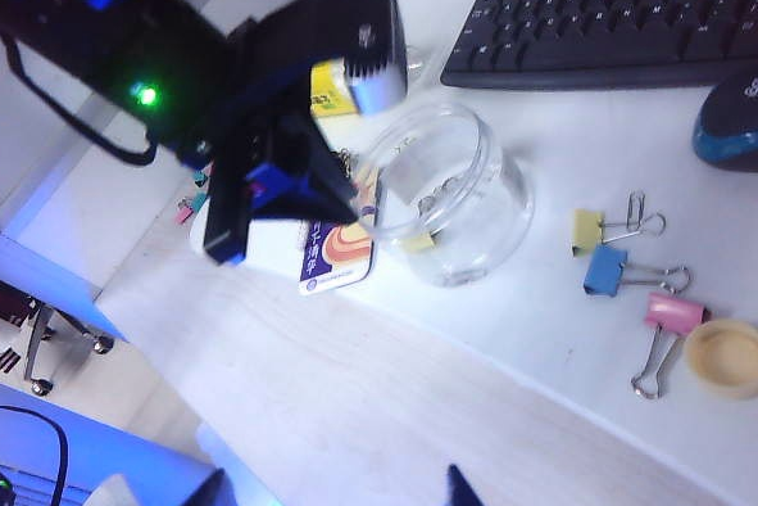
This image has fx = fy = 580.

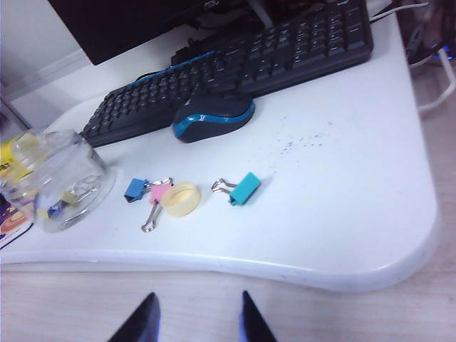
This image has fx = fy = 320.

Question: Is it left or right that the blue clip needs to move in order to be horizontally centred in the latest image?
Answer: Right

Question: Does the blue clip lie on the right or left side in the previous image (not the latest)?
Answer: Right

